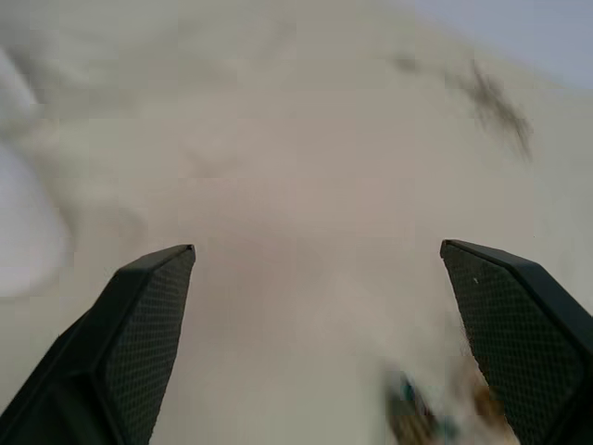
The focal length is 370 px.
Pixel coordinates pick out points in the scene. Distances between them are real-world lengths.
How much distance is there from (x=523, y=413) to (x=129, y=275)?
0.266ft

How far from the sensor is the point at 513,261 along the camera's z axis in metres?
0.076

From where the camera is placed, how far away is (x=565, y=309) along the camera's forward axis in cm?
6.4

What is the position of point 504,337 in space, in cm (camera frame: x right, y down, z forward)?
(4.4, 2.4, 7.4)

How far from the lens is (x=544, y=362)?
64mm

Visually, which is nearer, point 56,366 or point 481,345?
point 56,366

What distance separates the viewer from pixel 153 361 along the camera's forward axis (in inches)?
2.86

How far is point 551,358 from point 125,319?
0.074 m

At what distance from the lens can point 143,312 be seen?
0.225ft

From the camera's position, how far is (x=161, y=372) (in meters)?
0.077

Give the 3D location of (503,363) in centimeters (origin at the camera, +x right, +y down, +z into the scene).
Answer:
(4.4, 2.9, 7.4)

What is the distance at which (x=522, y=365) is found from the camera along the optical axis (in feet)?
0.226

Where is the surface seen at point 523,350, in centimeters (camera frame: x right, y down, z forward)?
(4.4, 2.5, 6.9)

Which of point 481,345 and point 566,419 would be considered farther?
point 481,345

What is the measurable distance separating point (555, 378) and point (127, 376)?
7.3 cm

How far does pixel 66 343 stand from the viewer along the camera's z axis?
0.060 meters

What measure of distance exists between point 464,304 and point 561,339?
0.104ft

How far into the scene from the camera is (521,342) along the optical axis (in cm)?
6.9
